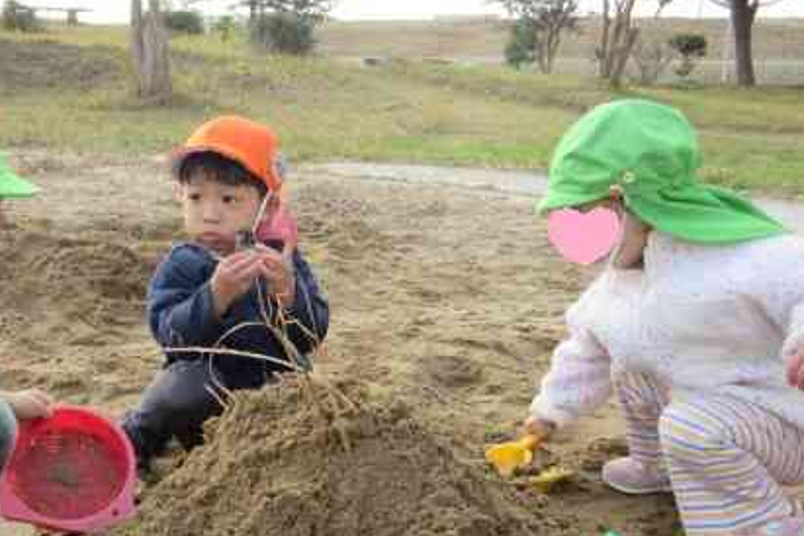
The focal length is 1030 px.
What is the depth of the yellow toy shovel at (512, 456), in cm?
278.1
